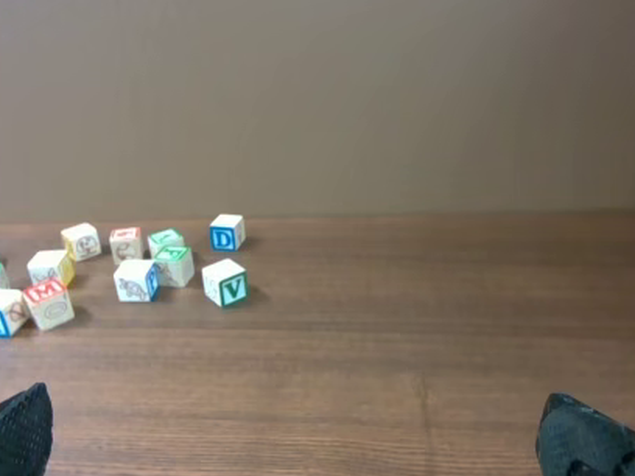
Robot gripper fingers open to 7 cm: is the green-faced cube at (226, 279) narrow enough to fit between them?
Answer: Yes.
Relative to the green-faced cube at (226, 279), where is the blue-edged cube at (0, 313) along the camera's left/right, up/down and forward/back axes?
Answer: 18.7 cm to the left, 2.7 cm down, 2.8 cm back.
